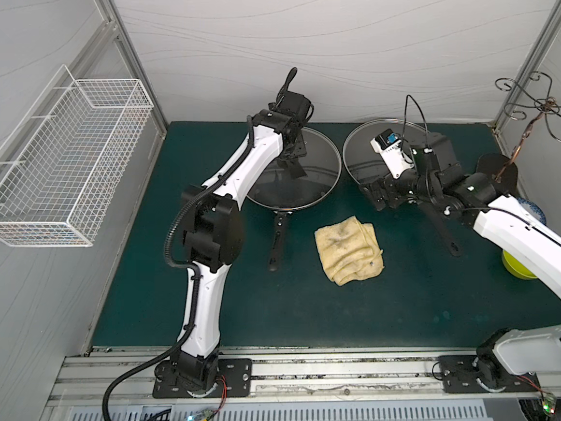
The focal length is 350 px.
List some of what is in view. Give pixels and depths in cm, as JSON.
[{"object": "yellow cleaning cloth", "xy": [349, 250], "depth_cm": 92.4}, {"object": "black base copper hook stand", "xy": [541, 103], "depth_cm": 84.4}]
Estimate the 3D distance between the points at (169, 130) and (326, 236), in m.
0.688
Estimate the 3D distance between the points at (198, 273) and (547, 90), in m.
0.894
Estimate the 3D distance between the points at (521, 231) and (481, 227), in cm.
5.4
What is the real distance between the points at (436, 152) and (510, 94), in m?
0.759
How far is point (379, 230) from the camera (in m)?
0.970
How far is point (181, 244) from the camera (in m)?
0.592
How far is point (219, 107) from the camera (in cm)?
120.8
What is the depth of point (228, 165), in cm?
60.8
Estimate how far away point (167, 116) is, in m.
1.237
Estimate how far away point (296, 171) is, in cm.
89.5
